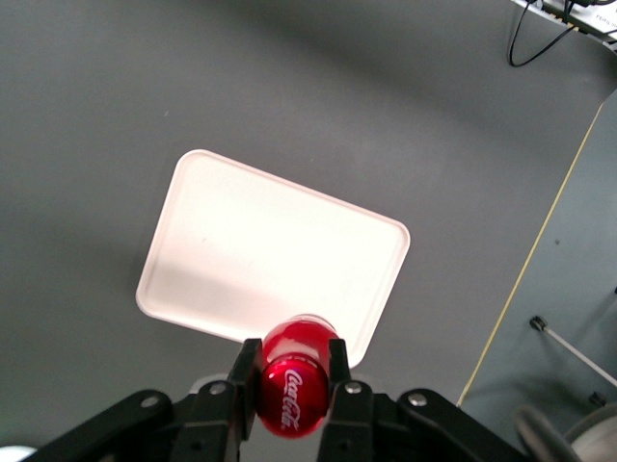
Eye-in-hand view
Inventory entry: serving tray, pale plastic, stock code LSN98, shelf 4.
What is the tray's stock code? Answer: The tray's stock code is LSN98.
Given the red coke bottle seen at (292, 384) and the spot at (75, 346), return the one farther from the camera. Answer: the spot at (75, 346)
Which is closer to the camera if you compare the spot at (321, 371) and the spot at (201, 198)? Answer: the spot at (321, 371)
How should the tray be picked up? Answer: Grip it by the rim.
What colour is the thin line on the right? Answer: Yellow.
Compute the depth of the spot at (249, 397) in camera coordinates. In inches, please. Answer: around 5.0 inches
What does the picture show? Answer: A black gripper holds a red Coca-Cola container over a pale rectangular tray on a grey surface.
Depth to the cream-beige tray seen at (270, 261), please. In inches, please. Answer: around 22.9 inches
